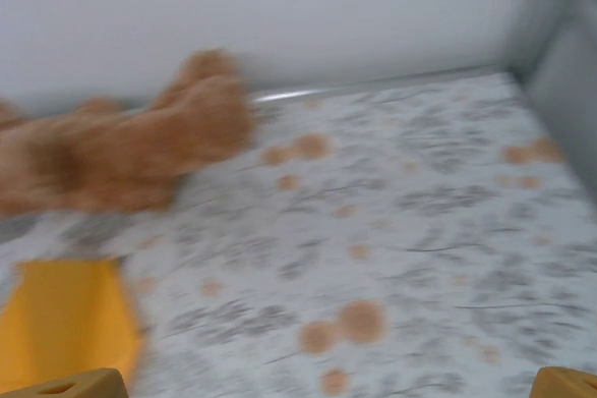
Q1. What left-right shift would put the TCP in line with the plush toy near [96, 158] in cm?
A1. left: 19.0 centimetres

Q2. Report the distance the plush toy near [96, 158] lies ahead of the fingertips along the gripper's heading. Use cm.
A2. about 25.5 centimetres

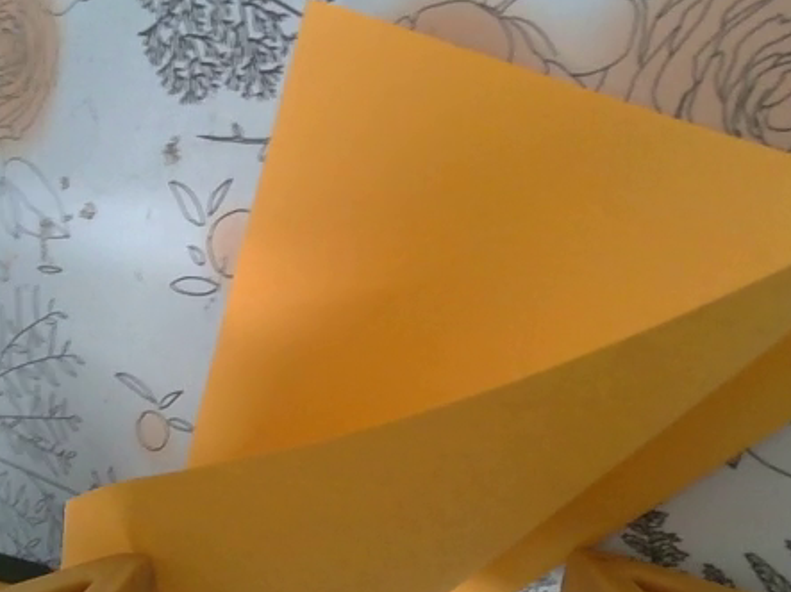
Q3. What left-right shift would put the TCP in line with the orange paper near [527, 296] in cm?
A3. right: 2.1 centimetres

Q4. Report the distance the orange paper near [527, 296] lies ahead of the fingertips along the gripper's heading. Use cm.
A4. about 1.2 centimetres

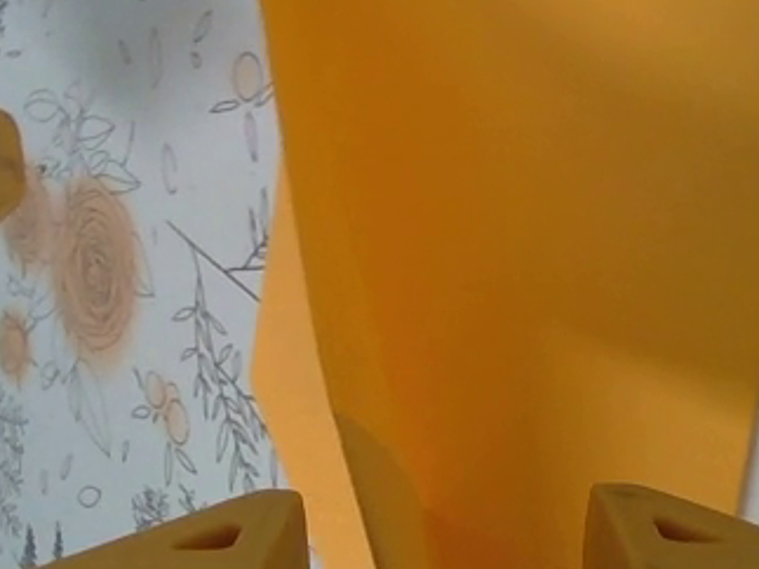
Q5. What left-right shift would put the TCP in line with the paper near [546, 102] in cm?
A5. right: 1.3 centimetres

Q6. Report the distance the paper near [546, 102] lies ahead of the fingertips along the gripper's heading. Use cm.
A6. about 4.8 centimetres

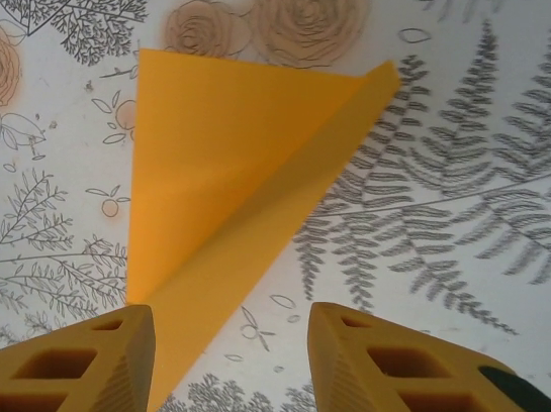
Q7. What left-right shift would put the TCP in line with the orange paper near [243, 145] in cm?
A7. right: 0.4 centimetres

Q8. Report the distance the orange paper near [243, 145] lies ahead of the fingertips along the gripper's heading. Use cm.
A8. about 6.8 centimetres

